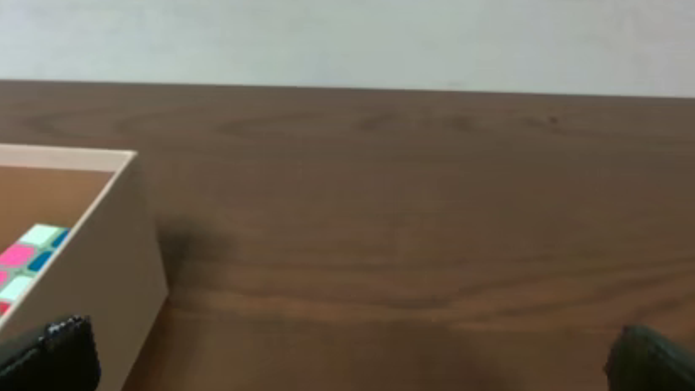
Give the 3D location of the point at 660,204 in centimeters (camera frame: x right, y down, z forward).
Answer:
(24.1, 0.7, 42.1)

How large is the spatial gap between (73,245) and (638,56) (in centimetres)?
56.9

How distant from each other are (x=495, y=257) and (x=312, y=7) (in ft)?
1.085

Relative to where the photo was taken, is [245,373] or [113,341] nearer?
[113,341]

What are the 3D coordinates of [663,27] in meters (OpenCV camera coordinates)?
(0.326, -0.173, 0.552)

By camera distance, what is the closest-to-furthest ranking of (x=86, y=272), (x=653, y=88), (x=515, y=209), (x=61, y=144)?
(x=86, y=272), (x=515, y=209), (x=61, y=144), (x=653, y=88)

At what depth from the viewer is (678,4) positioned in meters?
0.538

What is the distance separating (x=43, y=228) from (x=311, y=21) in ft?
1.166

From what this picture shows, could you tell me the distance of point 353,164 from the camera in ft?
1.545

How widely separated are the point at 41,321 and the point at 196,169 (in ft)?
0.864

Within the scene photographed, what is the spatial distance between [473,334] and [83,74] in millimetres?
523

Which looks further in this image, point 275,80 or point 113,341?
point 275,80

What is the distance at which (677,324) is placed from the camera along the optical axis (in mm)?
321

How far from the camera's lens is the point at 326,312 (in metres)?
0.329

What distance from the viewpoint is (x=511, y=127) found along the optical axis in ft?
1.737

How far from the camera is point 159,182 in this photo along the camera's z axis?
0.445 metres

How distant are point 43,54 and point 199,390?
0.488 metres

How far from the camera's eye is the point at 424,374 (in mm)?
293

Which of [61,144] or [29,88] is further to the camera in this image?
[29,88]

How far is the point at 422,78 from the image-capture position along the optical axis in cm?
59.6

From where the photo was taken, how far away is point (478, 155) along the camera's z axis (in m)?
0.482

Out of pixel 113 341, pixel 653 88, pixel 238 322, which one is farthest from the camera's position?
pixel 653 88

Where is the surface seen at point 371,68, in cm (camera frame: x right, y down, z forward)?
(2.7, -14.0, 59.2)
